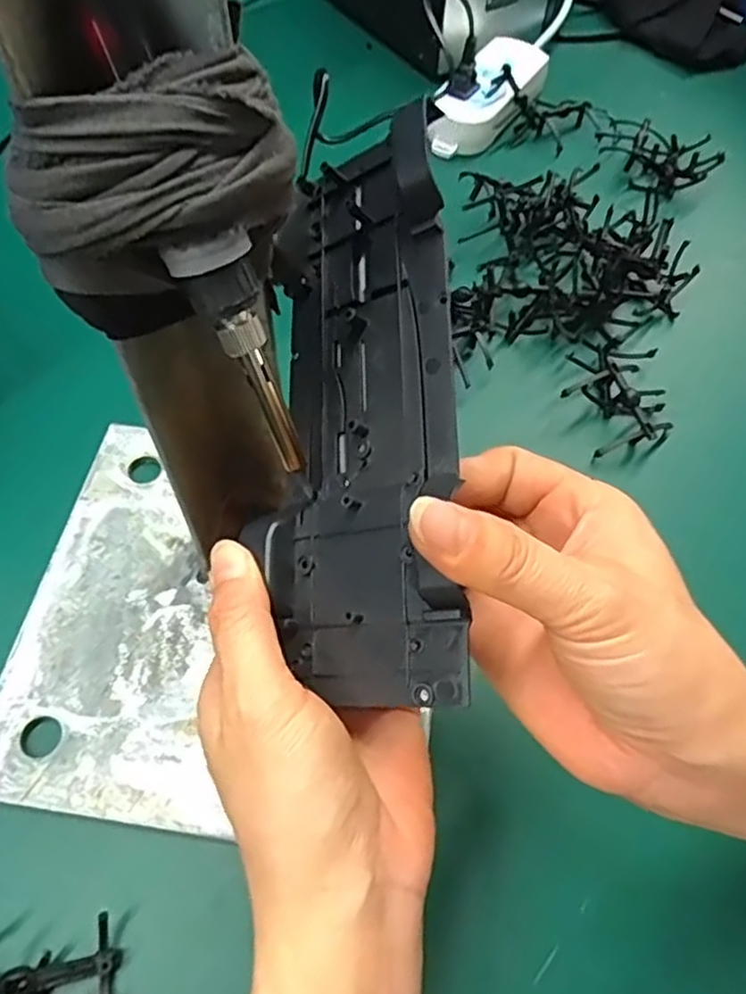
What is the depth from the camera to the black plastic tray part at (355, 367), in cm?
22.3
